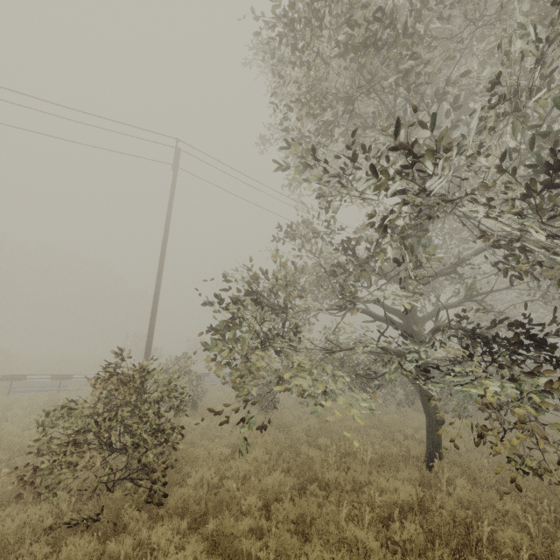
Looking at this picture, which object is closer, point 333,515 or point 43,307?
point 333,515

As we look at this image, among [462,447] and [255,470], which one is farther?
[462,447]

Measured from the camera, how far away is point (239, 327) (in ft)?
19.5

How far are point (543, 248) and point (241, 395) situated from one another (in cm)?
552

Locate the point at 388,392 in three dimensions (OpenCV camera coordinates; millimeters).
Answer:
(6334, 6538, 16281)

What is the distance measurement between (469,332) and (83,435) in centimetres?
786

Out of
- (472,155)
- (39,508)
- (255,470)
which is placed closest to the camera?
(472,155)

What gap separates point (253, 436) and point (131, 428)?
178 inches

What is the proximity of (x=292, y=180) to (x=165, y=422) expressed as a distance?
620 cm

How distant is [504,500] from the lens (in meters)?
5.68

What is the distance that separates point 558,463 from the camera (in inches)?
182

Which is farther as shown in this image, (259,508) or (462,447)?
(462,447)

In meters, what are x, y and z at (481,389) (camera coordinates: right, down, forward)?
(3.23, 1.76, 4.49)

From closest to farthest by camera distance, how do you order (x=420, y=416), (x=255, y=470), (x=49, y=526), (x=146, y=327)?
1. (x=49, y=526)
2. (x=255, y=470)
3. (x=420, y=416)
4. (x=146, y=327)

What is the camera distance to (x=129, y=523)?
4.83 meters

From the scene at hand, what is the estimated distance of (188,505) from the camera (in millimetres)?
5387

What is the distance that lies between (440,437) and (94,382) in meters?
8.80

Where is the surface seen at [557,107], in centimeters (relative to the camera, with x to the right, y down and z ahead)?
(296, -184, 299)

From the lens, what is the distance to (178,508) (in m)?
5.50
